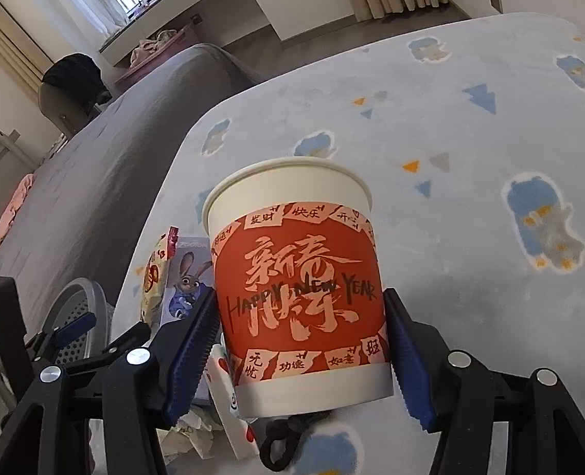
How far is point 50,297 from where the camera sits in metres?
0.487

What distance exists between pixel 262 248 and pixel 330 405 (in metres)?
0.052

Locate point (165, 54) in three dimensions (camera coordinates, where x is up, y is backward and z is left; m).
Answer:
(1.270, -1.821, 0.903)

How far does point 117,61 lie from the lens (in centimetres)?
207.9

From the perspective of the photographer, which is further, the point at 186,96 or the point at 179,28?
the point at 179,28

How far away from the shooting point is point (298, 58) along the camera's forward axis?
1576 millimetres

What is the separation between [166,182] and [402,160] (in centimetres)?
36.5

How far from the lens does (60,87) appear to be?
1464 mm

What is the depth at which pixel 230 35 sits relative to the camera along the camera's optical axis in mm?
2204

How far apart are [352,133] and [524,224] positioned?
0.204m

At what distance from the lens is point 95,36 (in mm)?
1889

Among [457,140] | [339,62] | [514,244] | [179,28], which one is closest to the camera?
[514,244]

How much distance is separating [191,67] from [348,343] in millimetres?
1045

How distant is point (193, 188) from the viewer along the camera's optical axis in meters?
0.420

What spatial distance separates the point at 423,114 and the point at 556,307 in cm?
22.8

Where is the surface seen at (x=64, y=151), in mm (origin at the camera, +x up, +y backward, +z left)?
(465, -1387, 1287)

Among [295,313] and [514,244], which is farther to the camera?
[514,244]

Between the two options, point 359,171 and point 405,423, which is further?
point 359,171

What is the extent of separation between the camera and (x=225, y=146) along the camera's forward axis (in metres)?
0.441

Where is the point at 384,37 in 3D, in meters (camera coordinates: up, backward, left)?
(0.993, -1.297, -0.456)

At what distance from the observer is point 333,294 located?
0.301ft

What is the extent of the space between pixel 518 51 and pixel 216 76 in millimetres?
938

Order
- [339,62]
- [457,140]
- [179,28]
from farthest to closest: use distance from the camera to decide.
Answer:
[179,28], [339,62], [457,140]
